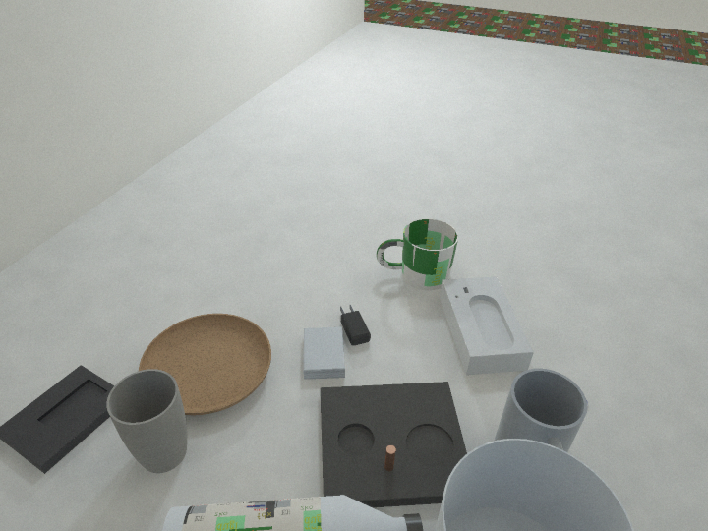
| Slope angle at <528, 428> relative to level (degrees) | 90 |
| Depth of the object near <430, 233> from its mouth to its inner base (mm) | 63 |
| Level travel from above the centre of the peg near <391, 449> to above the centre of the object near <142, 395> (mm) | 227 |
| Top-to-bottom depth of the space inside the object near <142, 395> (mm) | 89 |
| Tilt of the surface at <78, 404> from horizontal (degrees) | 0 |
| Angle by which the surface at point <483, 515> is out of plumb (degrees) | 90 |
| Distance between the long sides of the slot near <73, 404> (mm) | 32 |
